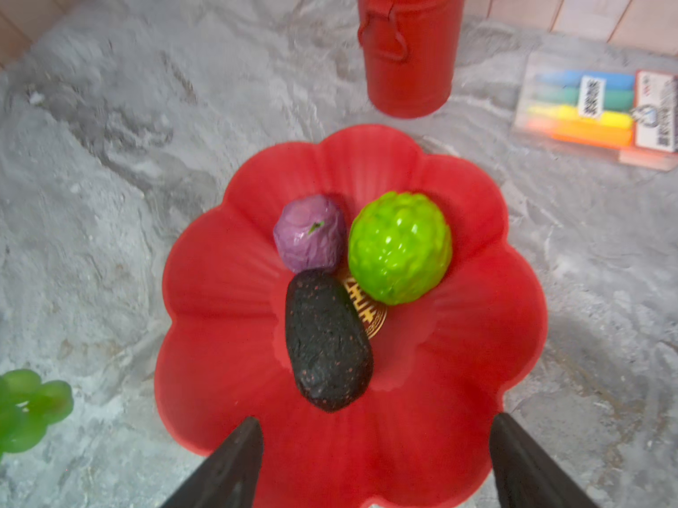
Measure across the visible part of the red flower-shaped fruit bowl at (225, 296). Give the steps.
True span ≈ 24.4 cm
Edge pixels: (155, 367), (542, 291)
Span in pixels = √((542 - 155)² + (367 - 291)²) = 394 px
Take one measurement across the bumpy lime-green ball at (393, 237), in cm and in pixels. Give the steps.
True span ≈ 6.8 cm
Edge pixels: (372, 202), (426, 292)
Span in pixels = √((426 - 372)² + (292 - 202)²) = 105 px
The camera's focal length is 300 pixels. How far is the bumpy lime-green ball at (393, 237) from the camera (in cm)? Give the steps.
Depth = focal length × true span / span in pixels = 300 × 6.8 / 105 = 19.4 cm
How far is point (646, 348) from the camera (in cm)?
21.2
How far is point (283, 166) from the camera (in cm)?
24.8
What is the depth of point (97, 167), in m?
0.33
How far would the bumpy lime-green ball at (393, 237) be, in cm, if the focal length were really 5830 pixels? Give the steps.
Depth = focal length × true span / span in pixels = 5830 × 6.8 / 105 = 377.6 cm
